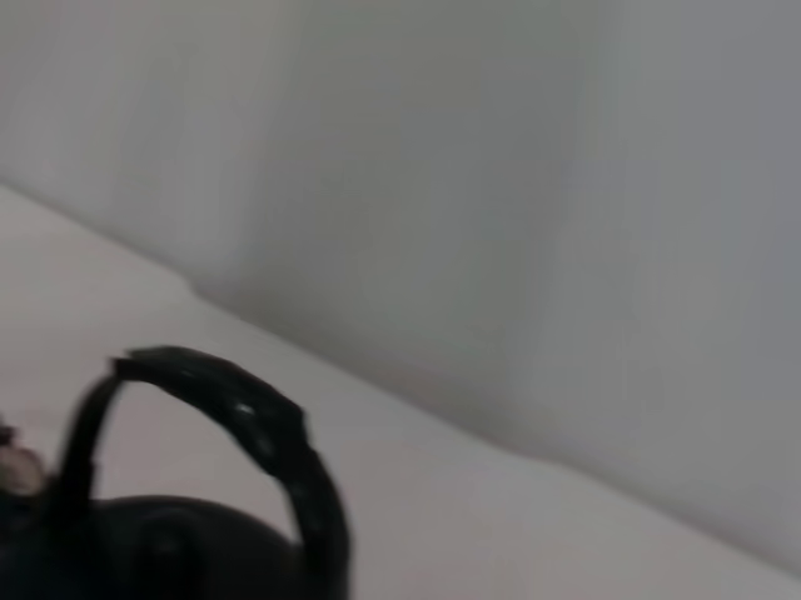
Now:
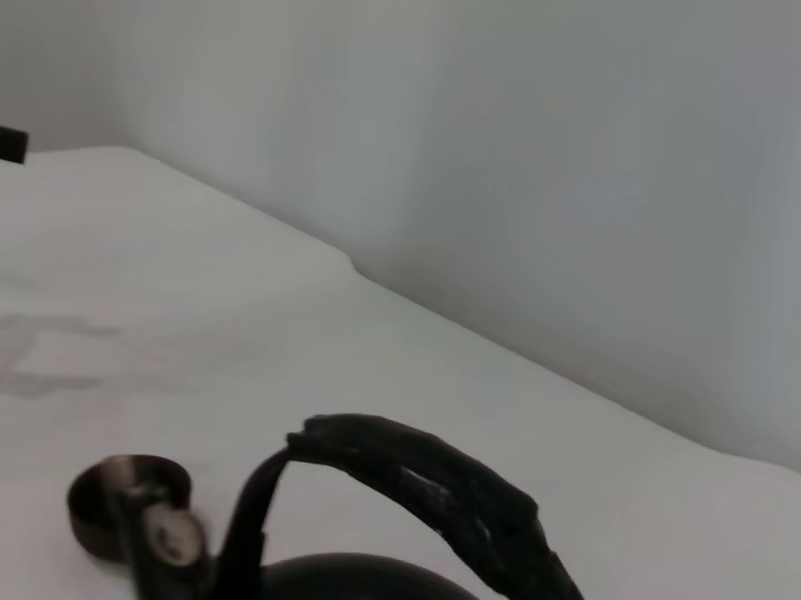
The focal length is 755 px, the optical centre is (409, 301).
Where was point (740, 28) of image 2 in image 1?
[528, 98]
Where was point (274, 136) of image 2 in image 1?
[114, 162]
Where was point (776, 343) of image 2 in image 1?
[552, 362]
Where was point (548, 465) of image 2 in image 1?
[357, 464]
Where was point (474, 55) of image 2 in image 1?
[311, 101]
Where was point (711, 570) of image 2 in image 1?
[487, 547]
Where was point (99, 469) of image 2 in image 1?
out of view
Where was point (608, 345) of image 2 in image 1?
[419, 366]
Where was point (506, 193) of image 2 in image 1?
[335, 226]
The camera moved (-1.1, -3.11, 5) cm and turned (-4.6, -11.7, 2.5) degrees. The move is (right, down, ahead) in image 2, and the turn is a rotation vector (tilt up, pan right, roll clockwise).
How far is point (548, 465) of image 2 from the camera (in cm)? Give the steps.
Match in image 1: (357, 464)
Lens distortion: small
Without the rotation = (357, 464) rotated by (4.6, 11.7, -2.5) degrees = (517, 401)
Disparity in y = 401 − 465 = -64 px
Pixels from centre = 401 − 301 = 100 px
Depth = (focal length × move down − pixels from centre × move ahead) / disparity = (755 × (-3.11) − 100 × 5) / (-64) = (-2348.05 − 500) / (-64) = -2848.05 / (-64) = 44.5 cm
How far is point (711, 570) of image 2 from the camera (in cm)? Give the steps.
Match in image 1: (487, 547)
Lens distortion: small
Without the rotation = (487, 547) rotated by (4.6, 11.7, -2.5) degrees = (655, 484)
Disparity in y = 484 − 570 = -86 px
Pixels from centre = 484 − 301 = 183 px
Depth = (focal length × move down − pixels from centre × move ahead) / disparity = (755 × (-3.11) − 183 × 5) / (-86) = (-2348.05 − 915) / (-86) = -3263.05 / (-86) = 37.9 cm
